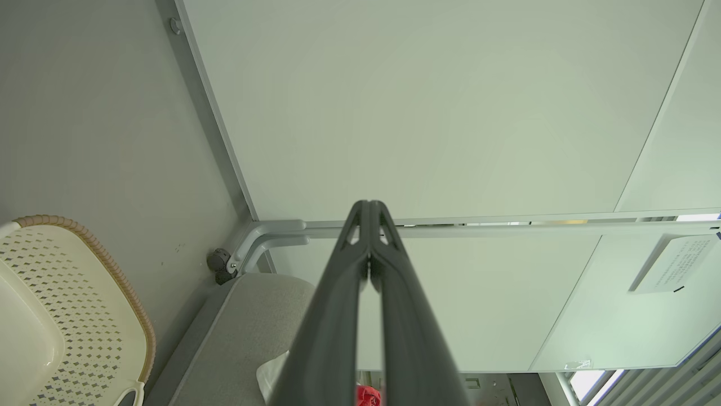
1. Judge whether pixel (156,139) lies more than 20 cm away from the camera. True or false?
True
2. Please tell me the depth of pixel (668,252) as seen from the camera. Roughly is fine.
90 cm, roughly.
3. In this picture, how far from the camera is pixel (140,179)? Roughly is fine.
Maybe 56 cm.
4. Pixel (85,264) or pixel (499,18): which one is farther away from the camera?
Pixel (499,18) lies farther out.
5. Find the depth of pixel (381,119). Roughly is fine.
Maybe 72 cm.
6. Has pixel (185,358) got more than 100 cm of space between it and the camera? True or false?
False
